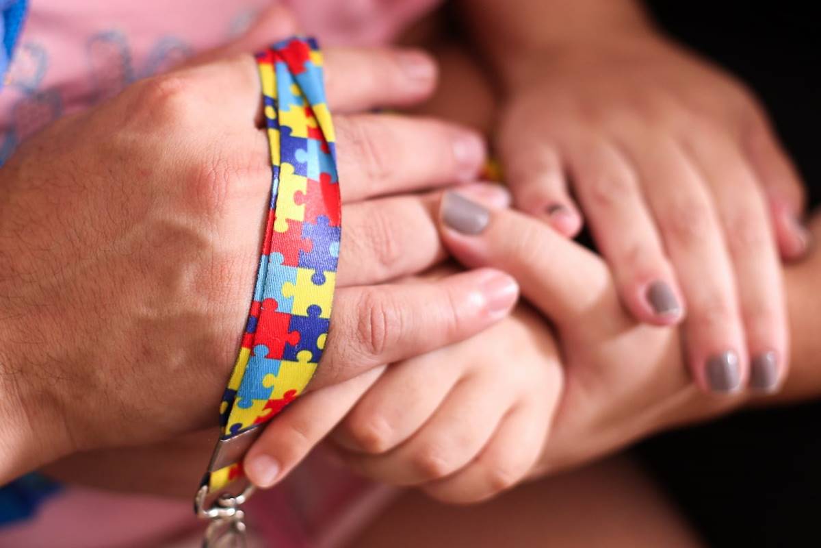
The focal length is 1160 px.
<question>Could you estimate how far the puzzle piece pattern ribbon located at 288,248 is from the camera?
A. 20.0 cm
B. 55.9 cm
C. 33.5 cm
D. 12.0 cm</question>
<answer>C. 33.5 cm</answer>
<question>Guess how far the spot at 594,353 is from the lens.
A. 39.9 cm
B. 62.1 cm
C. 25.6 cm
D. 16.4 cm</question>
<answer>A. 39.9 cm</answer>
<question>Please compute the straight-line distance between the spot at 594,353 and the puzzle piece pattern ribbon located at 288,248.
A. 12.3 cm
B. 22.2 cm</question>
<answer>A. 12.3 cm</answer>
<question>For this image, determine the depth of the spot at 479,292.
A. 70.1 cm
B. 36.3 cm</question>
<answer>B. 36.3 cm</answer>
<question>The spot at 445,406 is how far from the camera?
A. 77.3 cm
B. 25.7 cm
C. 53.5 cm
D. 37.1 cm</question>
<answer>D. 37.1 cm</answer>
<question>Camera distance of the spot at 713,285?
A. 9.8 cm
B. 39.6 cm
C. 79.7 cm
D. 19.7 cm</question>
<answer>B. 39.6 cm</answer>
